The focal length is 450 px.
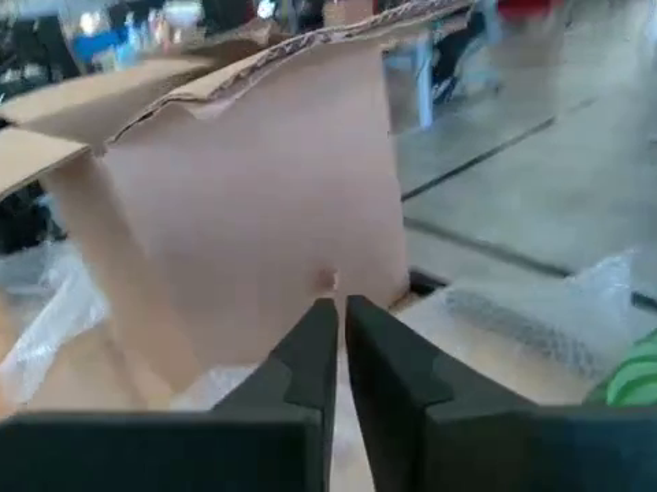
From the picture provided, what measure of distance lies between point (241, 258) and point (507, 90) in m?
5.056

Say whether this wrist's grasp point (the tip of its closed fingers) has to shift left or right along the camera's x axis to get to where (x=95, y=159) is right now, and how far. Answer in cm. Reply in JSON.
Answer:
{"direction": "left", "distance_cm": 14.3}

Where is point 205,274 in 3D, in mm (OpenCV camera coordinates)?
(-92, 21, 327)

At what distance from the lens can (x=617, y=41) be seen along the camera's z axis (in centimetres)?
529.8

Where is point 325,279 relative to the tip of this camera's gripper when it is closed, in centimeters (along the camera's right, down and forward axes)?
(-0.7, 1.3, 31.1)

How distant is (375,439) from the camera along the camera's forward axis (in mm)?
79

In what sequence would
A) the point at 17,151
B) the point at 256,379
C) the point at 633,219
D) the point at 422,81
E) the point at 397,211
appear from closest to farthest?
1. the point at 256,379
2. the point at 17,151
3. the point at 397,211
4. the point at 633,219
5. the point at 422,81

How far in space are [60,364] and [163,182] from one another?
0.353m

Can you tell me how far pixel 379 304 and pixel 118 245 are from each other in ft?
0.934

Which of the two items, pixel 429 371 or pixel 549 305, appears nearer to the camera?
pixel 429 371

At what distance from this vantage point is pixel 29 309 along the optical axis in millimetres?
611

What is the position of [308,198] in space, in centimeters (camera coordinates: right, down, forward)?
(-1.7, -3.9, 37.3)

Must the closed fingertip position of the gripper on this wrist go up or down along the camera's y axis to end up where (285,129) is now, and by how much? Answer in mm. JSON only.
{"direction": "up", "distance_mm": 107}

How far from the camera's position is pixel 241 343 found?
373mm

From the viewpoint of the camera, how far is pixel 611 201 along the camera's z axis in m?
2.686

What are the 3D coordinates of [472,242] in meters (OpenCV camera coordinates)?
(0.795, -0.018, 2.528)

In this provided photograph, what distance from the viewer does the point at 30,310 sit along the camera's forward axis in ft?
2.000

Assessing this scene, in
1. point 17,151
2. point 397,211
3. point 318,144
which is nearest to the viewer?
point 17,151

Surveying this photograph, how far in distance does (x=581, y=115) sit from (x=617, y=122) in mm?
316

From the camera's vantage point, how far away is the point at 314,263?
0.403 meters

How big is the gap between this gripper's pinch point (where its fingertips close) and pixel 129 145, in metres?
0.210

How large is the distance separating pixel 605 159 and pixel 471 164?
868mm

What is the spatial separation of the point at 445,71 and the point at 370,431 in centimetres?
464.1

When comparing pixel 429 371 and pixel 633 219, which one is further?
pixel 633 219

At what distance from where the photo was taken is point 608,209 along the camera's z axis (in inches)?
103.00

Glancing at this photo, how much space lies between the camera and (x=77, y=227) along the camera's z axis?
369mm
